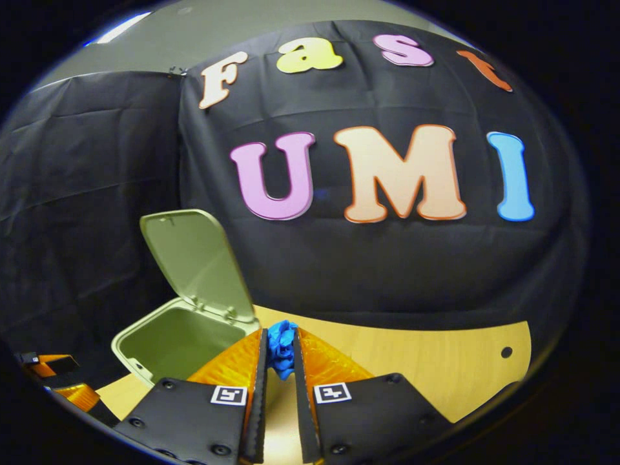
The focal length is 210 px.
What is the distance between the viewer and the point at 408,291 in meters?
0.632

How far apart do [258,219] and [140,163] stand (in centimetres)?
54.9

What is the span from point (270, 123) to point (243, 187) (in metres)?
0.259

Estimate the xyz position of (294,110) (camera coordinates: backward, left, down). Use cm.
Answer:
(-54.9, 2.7, -42.0)

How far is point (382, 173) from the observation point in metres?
0.551

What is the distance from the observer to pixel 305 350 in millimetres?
102

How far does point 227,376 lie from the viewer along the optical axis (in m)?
0.068

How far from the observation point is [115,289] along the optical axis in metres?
0.474

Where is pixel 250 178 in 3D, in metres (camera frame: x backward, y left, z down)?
(-0.652, 0.183, -0.202)

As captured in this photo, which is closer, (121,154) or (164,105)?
(121,154)

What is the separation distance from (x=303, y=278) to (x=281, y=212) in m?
0.257

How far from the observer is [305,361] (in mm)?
89

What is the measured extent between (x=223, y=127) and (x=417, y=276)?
86.5cm

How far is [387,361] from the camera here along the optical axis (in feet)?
1.324

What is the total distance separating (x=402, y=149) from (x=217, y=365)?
2.077 feet

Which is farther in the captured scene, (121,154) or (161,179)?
(161,179)

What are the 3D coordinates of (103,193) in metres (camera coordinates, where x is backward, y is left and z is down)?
(-0.453, 0.686, -0.184)

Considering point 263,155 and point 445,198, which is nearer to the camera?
point 445,198

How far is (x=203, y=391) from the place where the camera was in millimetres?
49

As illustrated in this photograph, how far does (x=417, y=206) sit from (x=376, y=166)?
170 mm

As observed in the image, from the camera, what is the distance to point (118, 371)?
34.8cm
